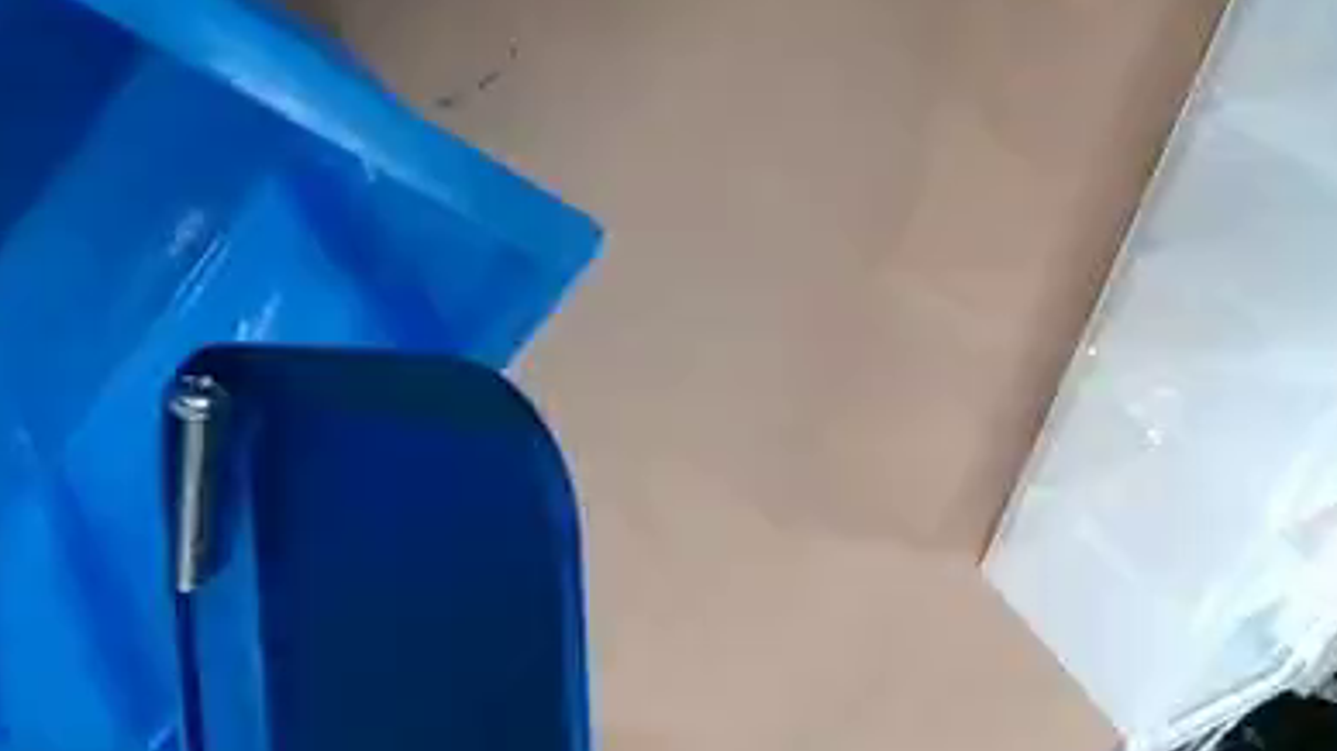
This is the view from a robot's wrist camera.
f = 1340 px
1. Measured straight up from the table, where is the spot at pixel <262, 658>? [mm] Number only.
135
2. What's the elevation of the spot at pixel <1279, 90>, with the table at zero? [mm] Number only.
30
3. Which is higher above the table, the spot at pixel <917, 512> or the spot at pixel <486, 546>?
spot at pixel <486, 546>
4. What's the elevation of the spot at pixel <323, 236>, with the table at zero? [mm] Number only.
29
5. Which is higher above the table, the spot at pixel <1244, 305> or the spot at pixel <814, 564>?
spot at pixel <1244, 305>
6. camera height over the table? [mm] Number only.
239
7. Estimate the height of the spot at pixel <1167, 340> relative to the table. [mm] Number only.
32
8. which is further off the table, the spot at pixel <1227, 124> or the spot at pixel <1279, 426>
spot at pixel <1279, 426>
